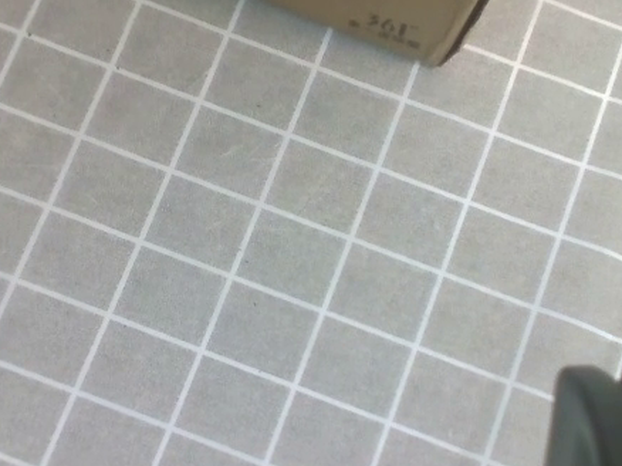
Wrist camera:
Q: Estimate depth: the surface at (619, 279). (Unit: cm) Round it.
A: 43 cm.
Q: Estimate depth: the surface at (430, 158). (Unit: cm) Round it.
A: 44 cm.
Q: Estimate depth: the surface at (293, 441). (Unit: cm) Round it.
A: 40 cm.
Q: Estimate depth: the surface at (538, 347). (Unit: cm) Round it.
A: 42 cm.
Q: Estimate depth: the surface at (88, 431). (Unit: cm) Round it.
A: 40 cm.
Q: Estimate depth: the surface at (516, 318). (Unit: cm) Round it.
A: 42 cm.
